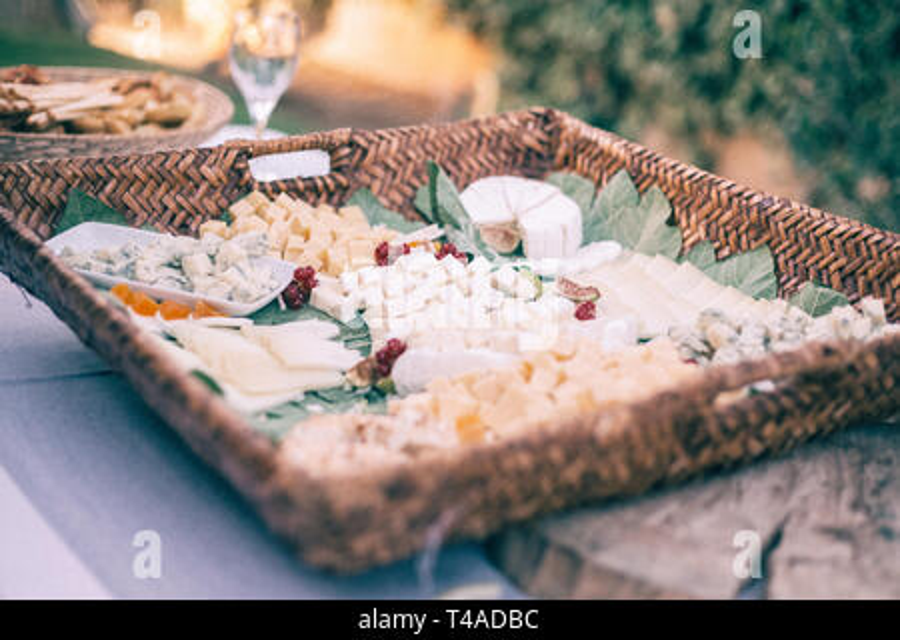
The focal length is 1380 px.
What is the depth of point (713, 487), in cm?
91.4
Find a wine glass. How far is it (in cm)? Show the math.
Location: (265, 59)
Opposite edges: (257, 137), (269, 9)
Size in pixels = √((269 − 257)² + (137 − 9)²) = 129 px
True size ≈ 12.3 cm
Distance = focal length × true size ÷ size in pixels = 1380 × 12.3 ÷ 129 = 131.6 cm
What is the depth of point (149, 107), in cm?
133.3
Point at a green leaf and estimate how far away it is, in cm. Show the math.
Location: (315, 407)
Opposite edges: (251, 425), (383, 395)
Size in pixels = √((383 − 251)² + (425 − 395)²) = 135 px
True size ≈ 9.5 cm
Distance = focal length × true size ÷ size in pixels = 1380 × 9.5 ÷ 135 = 97.1 cm
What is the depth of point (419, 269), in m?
1.106
